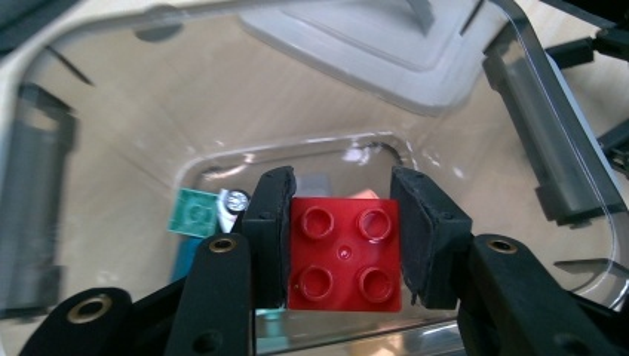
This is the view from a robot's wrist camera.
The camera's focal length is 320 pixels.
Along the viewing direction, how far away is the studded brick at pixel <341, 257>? Roughly 8.9 cm.
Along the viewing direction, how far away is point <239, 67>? Roughly 30.2 cm.
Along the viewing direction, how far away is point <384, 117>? Roughly 28.3 cm.
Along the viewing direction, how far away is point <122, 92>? Roughly 18.3 cm.
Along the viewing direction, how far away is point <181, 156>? Roughly 26.9 cm.
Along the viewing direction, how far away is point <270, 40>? Roughly 30.8 cm.
